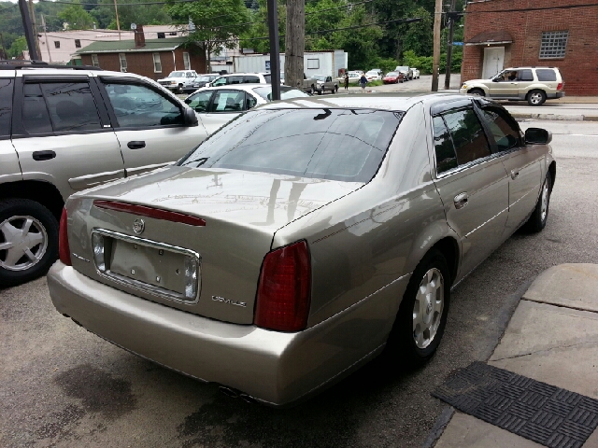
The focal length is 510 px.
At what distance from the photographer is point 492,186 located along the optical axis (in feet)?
12.2

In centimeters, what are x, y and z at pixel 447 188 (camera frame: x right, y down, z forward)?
(90, -22, 309)

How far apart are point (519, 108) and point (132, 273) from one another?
23.2 m

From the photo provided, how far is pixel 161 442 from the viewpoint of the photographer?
2.50m

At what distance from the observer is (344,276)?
2.23m

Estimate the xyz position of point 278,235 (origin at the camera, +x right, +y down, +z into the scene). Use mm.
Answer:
(-82, 47, 2059)

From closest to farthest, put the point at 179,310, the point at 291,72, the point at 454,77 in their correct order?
the point at 179,310 → the point at 291,72 → the point at 454,77

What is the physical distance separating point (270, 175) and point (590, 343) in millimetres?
2353

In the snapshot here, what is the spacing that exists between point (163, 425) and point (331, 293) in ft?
4.00

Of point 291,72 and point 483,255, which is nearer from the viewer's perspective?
point 483,255

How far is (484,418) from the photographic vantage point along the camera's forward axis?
8.45 ft

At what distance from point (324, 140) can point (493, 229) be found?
165 centimetres

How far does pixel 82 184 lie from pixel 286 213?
3.22m

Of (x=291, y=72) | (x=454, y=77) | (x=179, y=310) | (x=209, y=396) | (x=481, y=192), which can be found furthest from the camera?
(x=454, y=77)

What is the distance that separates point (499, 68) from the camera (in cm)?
3058

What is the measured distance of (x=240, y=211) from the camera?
2.24 m

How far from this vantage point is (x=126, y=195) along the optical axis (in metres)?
2.56

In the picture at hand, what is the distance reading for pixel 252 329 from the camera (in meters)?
2.12

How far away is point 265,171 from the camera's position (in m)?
2.90

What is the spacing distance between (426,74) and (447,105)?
66.9 m

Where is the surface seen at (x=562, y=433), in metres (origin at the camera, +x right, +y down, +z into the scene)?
(1.28, 1.02, 2.46)

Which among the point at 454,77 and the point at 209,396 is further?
the point at 454,77

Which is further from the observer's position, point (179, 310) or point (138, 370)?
point (138, 370)
